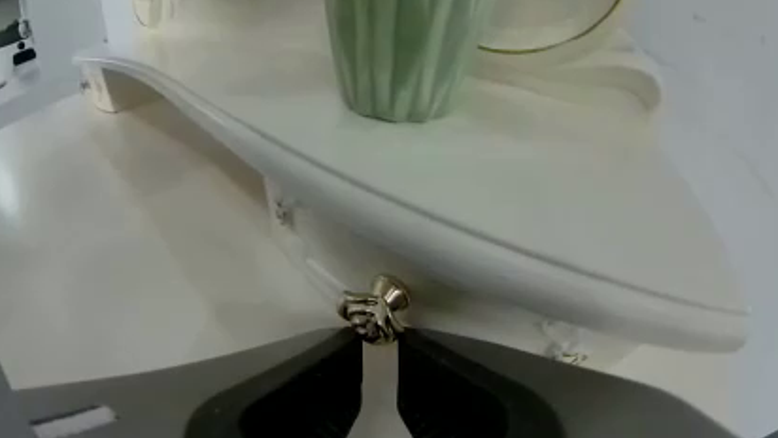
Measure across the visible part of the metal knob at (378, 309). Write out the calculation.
Actual size ≈ 2.5 cm
Opposite edges: (338, 309), (405, 309)
Size in the image = 405 - 338 = 67 px
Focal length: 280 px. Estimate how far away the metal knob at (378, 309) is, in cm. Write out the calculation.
Distance from the camera = focal length × actual size / size in the image = 280 × 2.5 / 67 = 10.4 cm
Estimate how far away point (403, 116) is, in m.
0.087
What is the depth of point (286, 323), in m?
0.126
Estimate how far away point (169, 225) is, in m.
0.173
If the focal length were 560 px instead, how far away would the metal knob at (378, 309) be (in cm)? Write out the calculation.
Distance from the camera = focal length × actual size / size in the image = 560 × 2.5 / 67 = 20.9 cm
